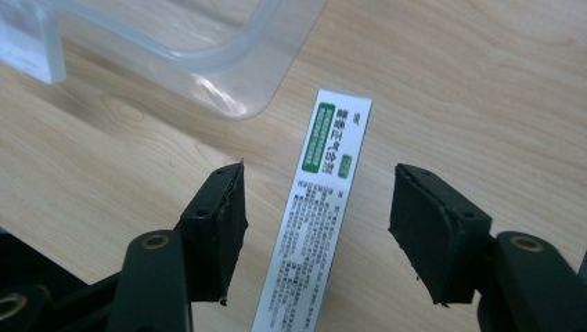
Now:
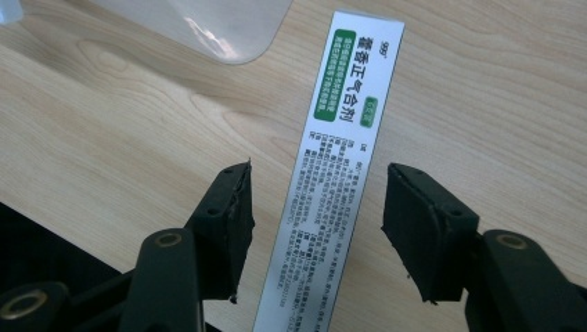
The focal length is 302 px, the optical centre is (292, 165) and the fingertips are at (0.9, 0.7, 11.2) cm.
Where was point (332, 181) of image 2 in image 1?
[315, 221]
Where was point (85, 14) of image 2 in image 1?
[111, 73]
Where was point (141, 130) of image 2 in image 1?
[151, 173]
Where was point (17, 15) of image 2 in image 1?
[62, 76]
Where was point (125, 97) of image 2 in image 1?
[139, 144]
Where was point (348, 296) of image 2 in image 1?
out of view
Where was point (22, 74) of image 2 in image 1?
[50, 121]
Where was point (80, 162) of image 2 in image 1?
[93, 200]
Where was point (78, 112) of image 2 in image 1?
[95, 156]
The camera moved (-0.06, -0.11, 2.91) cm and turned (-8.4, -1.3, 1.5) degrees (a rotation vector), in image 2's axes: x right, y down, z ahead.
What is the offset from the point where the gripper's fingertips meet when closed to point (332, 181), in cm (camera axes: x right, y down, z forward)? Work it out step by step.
Match in image 1: (315, 221)
Lens distortion: small
With the camera's turn undone = (315, 221) rotated by (8.4, 1.3, -1.5) degrees = (322, 175)
Shift in x = 322 − 332 = -10 px
Pixels from centre = 322 − 292 = 30 px
Depth = (focal length × move right − pixels from centre × move ahead) / shift = (302 × (-0.06) − 30 × 2.91) / (-10) = (-18.12 − 87.3) / (-10) = -105.42 / (-10) = 10.5 cm
Right of the camera = (x − centre x) × depth / focal length = (332 − 292) × 10.5 / 302 = 1.4 cm
Down from the camera = (y − centre y) × depth / focal length = (181 − 165) × 10.5 / 302 = 0.6 cm
Offset = (right, down, depth) − fingertips = (1.4, 0.6, 10.5) − (0.9, 0.7, 11.2) = (0.5, -0.1, -0.7) cm
Between the fingers? yes
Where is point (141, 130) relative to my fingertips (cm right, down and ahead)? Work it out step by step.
Match in image 1: (151, 173)
Lens distortion: small
With the camera's turn undone = (151, 173) rotated by (8.4, 1.3, -1.5) degrees = (158, 132)
Shift in x = 158 − 141 = 17 px
Pixels from centre = 158 − 292 = -134 px
Depth = (focal length × move right − pixels from centre × move ahead) / shift = (302 × (-0.06) − (-134) × 2.91) / 17 = (-18.12 − (-389.94)) / 17 = 371.82 / 17 = 21.9 cm
Right of the camera = (x − centre x) × depth / focal length = (141 − 292) × 21.9 / 302 = -10.9 cm
Down from the camera = (y − centre y) × depth / focal length = (130 − 165) × 21.9 / 302 = -2.5 cm
Offset = (right, down, depth) − fingertips = (-10.9, -2.5, 21.9) − (0.9, 0.7, 11.2) = (-11.8, -3.2, 10.7) cm
Between the fingers? no
